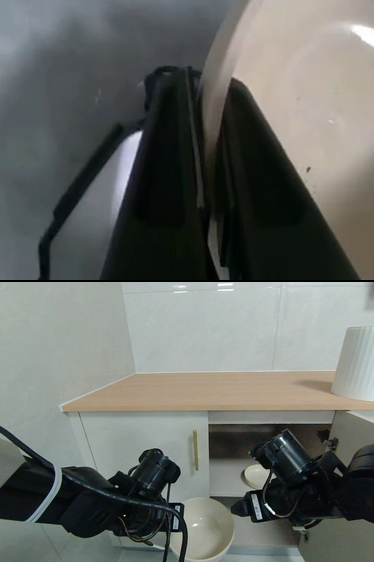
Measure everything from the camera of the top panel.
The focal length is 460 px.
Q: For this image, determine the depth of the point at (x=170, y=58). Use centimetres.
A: 68.6 cm.
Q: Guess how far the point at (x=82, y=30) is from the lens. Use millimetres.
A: 647 mm.
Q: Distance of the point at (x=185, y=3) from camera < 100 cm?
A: Yes.
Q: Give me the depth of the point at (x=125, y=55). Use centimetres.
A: 66.7 cm.
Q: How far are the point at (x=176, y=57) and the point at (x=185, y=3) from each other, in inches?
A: 3.1 in.
